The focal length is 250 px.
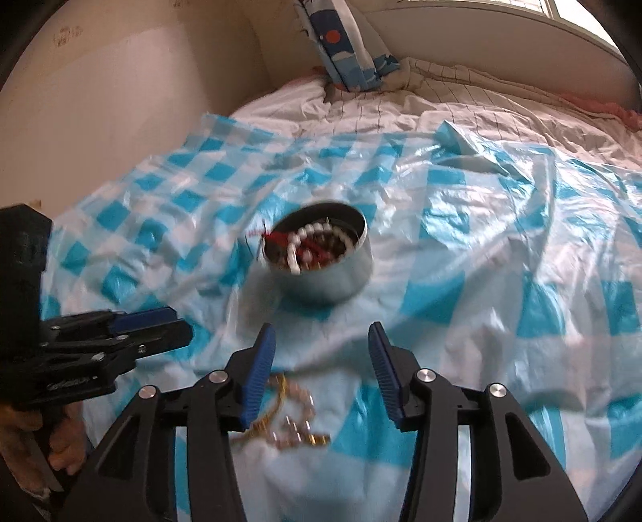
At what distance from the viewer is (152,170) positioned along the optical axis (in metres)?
0.413

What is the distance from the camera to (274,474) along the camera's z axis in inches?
4.42

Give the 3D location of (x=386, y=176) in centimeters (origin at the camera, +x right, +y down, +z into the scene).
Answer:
(9.8, -14.1, 34.8)

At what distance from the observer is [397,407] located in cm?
6.7

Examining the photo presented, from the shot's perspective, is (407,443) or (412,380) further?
(407,443)

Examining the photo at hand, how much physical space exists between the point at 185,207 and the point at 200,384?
0.408 metres

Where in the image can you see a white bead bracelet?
[292,257]

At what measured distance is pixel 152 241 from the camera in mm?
328

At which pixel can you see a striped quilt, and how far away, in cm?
(461,117), 40.9 cm

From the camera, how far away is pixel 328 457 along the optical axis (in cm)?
12.1

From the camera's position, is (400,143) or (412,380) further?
(400,143)

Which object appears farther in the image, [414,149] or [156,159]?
[156,159]

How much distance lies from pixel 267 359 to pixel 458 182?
1.052 feet

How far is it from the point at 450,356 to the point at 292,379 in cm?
11.6

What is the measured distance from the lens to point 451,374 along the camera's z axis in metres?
0.140

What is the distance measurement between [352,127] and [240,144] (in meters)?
0.279

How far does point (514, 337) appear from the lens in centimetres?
13.1

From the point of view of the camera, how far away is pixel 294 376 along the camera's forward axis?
17.1 cm

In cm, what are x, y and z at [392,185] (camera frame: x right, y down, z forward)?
(9.9, -11.8, 32.4)
